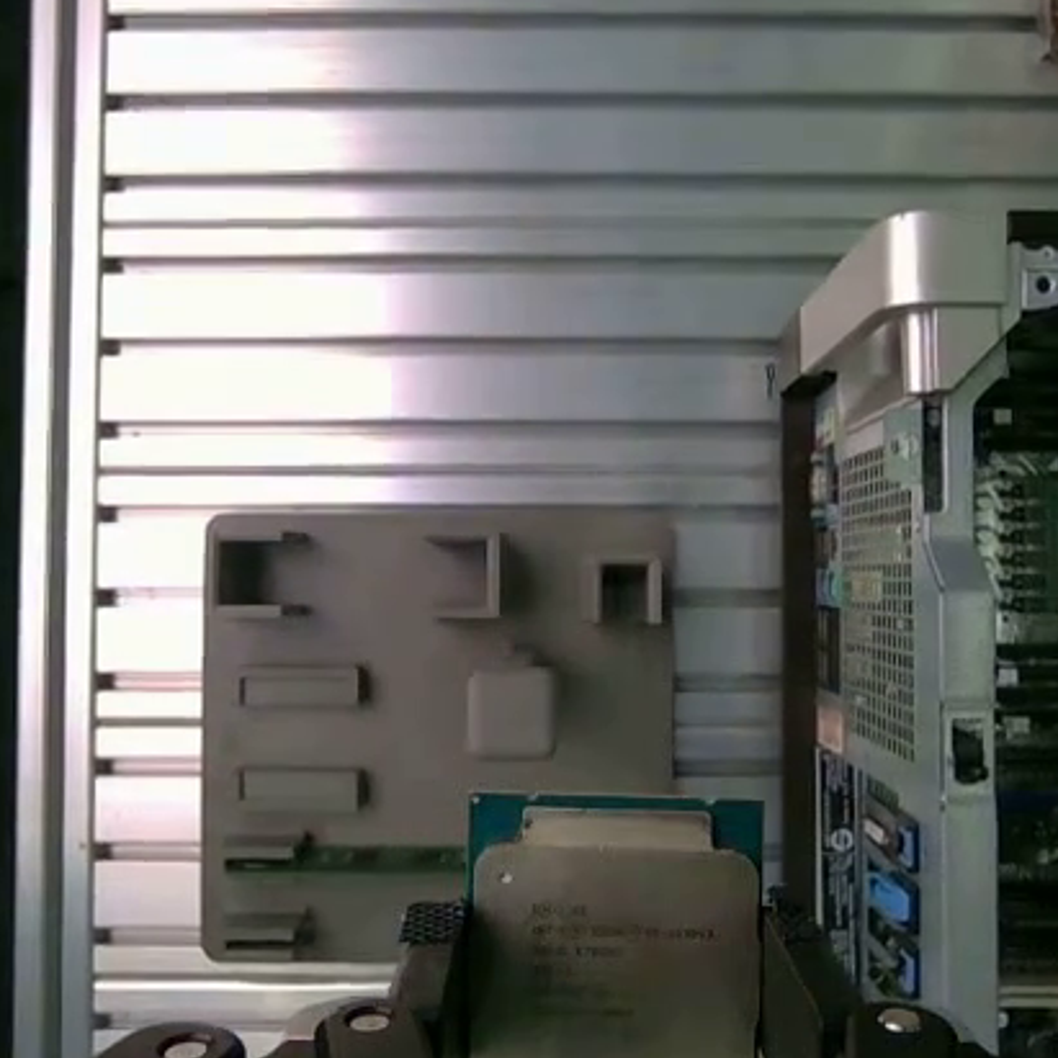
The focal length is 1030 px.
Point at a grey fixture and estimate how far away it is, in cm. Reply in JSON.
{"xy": [353, 691], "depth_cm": 46.3}
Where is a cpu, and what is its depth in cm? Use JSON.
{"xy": [613, 976], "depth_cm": 15.0}
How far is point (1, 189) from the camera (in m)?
1.343
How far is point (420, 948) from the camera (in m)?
0.135
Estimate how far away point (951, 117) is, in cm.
49.2
